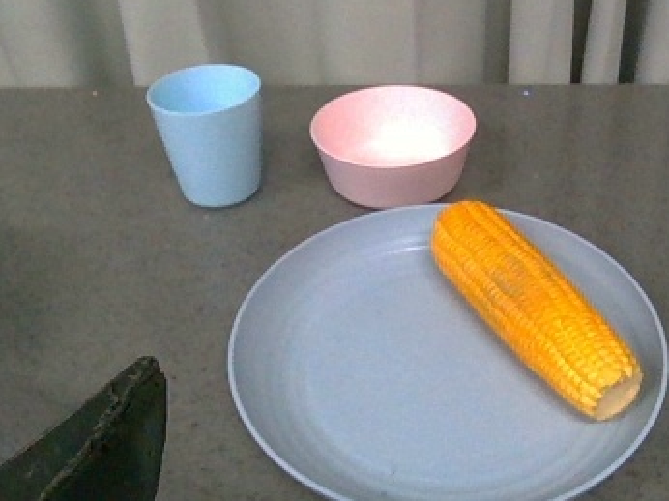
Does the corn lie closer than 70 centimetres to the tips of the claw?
Yes.
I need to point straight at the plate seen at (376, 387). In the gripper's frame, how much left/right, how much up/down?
3.1 centimetres to the left and 21.7 centimetres down.
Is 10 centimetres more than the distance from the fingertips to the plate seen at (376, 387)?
No.
